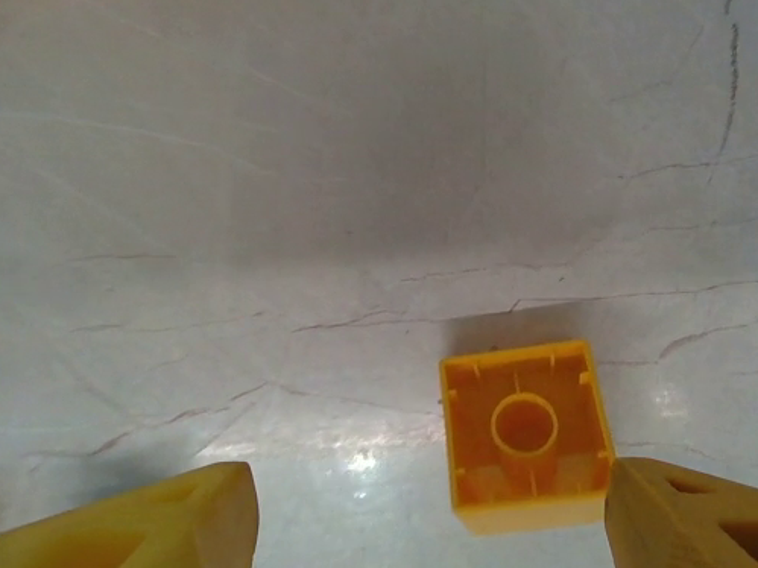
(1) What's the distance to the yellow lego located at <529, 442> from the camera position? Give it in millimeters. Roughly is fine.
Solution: 124 millimeters
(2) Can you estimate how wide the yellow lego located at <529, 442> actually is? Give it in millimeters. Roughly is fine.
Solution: 31 millimeters
